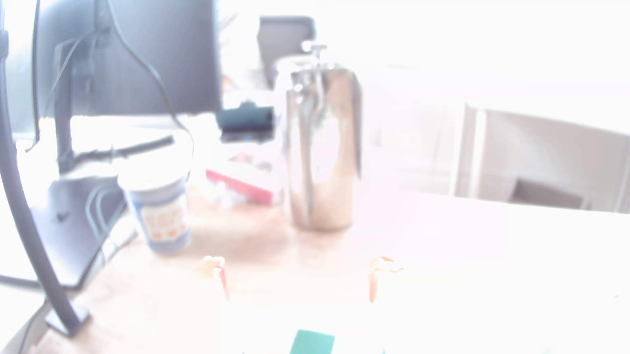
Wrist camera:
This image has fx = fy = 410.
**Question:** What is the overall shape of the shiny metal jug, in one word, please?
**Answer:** Cylindrical

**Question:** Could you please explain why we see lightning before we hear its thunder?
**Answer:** Light travels much faster than sound, so the flash reaches us first.

**Question:** dist pixel 304,186 to the tall shiny metal jug at 322,150? A rough figure will do.
**Answer:** 5 cm

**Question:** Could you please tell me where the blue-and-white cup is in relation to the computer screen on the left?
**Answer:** The cup is on the desk in front of the screen.

**Question:** Is it the brown wooden tabletop at 259,238 or pixel 603,312 that's farther from the camera?
**Answer:** The brown wooden tabletop at 259,238

**Question:** Which is the more distant of pixel 46,48 and the tall shiny metal jug at 322,150?
**Answer:** Pixel 46,48

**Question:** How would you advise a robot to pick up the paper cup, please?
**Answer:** Grip it gently around its sides and keep it upright, so it isn't crushed and nothing spills.

**Question:** Tell me the distance from the viewpoint to the blue-and-white paper cup at 160,214. A rough figure will do.
**Answer:** 40 cm

